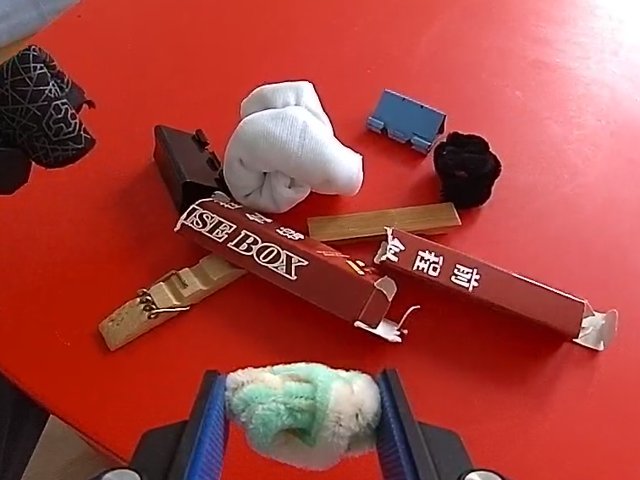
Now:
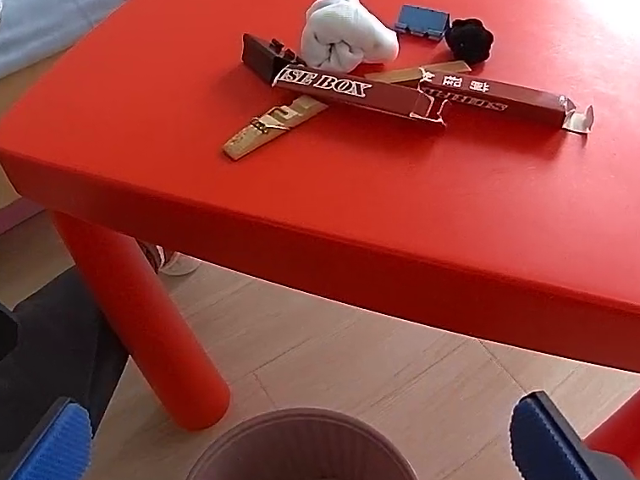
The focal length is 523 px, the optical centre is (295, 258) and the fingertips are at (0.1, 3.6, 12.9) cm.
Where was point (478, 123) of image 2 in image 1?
[452, 325]
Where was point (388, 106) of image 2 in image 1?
[328, 301]
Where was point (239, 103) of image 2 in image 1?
[135, 240]
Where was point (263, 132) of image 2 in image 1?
[151, 314]
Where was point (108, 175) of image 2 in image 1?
out of view
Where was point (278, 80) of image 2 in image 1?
[183, 223]
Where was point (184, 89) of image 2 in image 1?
[80, 195]
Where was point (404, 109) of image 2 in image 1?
[348, 310]
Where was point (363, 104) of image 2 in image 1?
[293, 289]
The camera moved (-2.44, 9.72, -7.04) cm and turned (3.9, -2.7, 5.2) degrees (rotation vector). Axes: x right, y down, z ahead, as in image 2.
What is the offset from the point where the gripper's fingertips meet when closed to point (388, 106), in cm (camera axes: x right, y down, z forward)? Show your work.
Same point in image 1: (328, 301)
Lens distortion: small
With the camera's turn undone = (328, 301) rotated by (-3.9, 2.7, -5.2) degrees = (359, 333)
Shift in y = 333 − 106 = 227 px
Pixels from centre = 333 − 258 = 75 px
Depth = (focal length × move down − pixels from centre × move ahead) / shift = (523 × 9.72 − 75 × (-7.04)) / 227 = (5083.56 − (-528)) / 227 = 5611.56 / 227 = 24.7 cm
Right of the camera ≈ 4.6 cm
Down from the camera ≈ -7.5 cm
From the fingertips = (right, down, depth) − fingertips = (4.6, -7.5, 24.7) − (0.1, 3.6, 12.9) = (4.5, -11.1, 11.8) cm
If I closed now, would that point be between the fingertips? no
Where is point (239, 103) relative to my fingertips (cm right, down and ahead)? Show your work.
Same point in image 1: (135, 240)
Lens distortion: small
With the camera's turn undone = (135, 240) rotated by (-3.9, 2.7, -5.2) degrees = (162, 289)
Shift in y = 289 − 103 = 186 px
Pixels from centre = 289 − 258 = 31 px
Depth = (focal length × move down − pixels from centre × move ahead) / shift = (523 × 9.72 − 31 × (-7.04)) / 186 = (5083.56 − (-218.24)) / 186 = 5301.8 / 186 = 28.5 cm
Right of the camera ≈ -3.2 cm
Down from the camera ≈ -8.7 cm
From the fingertips = (right, down, depth) − fingertips = (-3.2, -8.7, 28.5) − (0.1, 3.6, 12.9) = (-3.3, -12.3, 15.6) cm
If I closed now, would that point be between the fingertips? no
